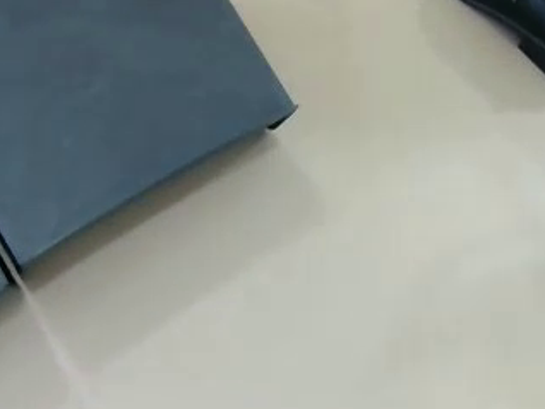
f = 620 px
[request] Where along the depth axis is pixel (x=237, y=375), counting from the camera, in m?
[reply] 0.411 metres
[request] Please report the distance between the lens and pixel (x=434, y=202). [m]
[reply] 0.494 metres
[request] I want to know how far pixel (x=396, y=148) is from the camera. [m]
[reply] 0.510 metres
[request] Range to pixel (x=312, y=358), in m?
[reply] 0.424 metres
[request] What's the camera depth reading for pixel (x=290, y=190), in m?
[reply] 0.477 metres
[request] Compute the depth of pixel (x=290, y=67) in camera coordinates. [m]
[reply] 0.528 metres
